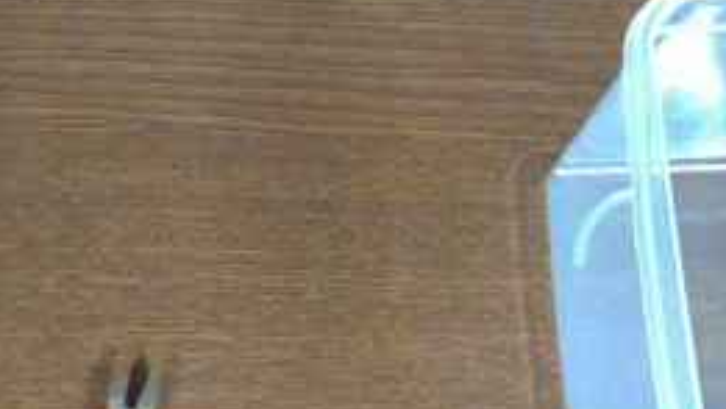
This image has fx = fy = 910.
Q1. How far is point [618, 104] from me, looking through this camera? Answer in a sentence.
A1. The image puts point [618, 104] at a depth of 25.3 centimeters.

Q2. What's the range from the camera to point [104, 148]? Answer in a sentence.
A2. The z-distance from the camera to point [104, 148] is 31.3 centimeters.

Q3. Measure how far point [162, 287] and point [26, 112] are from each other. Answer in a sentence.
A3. The estimated distance from point [26, 112] to point [162, 287] is 8.3 centimeters.

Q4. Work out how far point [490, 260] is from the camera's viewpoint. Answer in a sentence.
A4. Measured from the camera, point [490, 260] is 31.8 centimeters away.

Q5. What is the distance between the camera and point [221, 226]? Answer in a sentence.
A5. The camera is separated from point [221, 226] by 30.9 centimeters.

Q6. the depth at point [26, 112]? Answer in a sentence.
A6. Looking through the camera, point [26, 112] is about 31.4 centimeters away.

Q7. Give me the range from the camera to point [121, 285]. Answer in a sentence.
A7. The depth at point [121, 285] is 29.7 centimeters.

